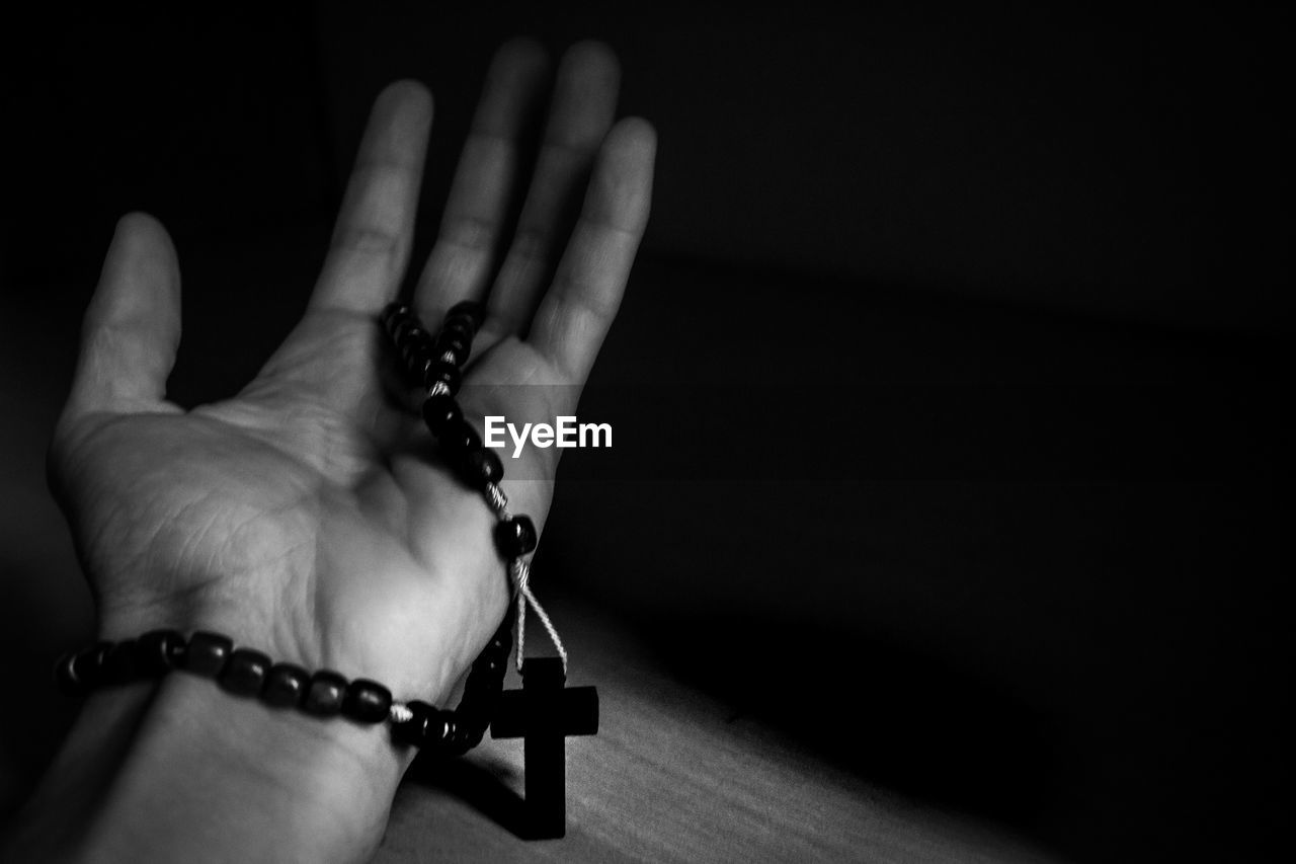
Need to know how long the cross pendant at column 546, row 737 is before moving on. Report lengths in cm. about 3.8 cm
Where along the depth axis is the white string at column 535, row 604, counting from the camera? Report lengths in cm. about 38.0 cm
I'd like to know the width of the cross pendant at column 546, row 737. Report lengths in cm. about 2.2 cm
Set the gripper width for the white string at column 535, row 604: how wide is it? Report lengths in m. about 0.006 m
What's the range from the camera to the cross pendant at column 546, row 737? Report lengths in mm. about 362 mm
